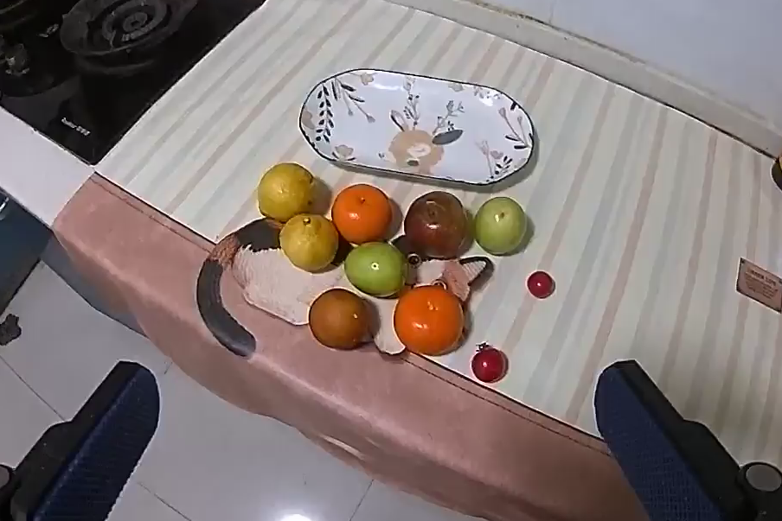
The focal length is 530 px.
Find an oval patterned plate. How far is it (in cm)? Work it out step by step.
Location: (511, 129)
Edges: (301, 110), (536, 145)
Apparent size = √((536 − 301)² + (145 − 110)²) = 238 px
Physical size ≈ 28.7 cm
Depth = focal length × physical size / apparent size = 530 × 28.7 / 238 = 63.9 cm
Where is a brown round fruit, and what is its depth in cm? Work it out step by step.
Location: (340, 319)
Edges: (312, 305), (373, 336)
Apparent size = √((373 − 312)² + (336 − 305)²) = 68 px
Physical size ≈ 6.4 cm
Depth = focal length × physical size / apparent size = 530 × 6.4 / 68 = 49.9 cm
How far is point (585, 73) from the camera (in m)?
0.709
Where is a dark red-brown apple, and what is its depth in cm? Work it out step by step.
Location: (438, 224)
Edges: (403, 225), (471, 225)
Apparent size = 471 − 403 = 68 px
Physical size ≈ 6.8 cm
Depth = focal length × physical size / apparent size = 530 × 6.8 / 68 = 53.0 cm
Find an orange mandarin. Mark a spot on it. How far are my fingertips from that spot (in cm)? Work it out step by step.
Where the fingertips would meet: pixel (375, 348), depth ≈ 13.1 cm
Orange mandarin: pixel (362, 213), depth ≈ 53.4 cm
Ahead = object depth − fingertip depth = 53.4 − 13.1 = 40.3 cm
Right of the fingertips ≈ -1.4 cm
Down from the fingertips ≈ -3.1 cm
Total distance = √(ahead² + right² + down²) = √(40.3² + (-1.4)² + (-3.1)²) = 40.4 cm
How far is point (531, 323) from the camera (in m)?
0.510
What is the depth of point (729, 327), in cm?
49.3
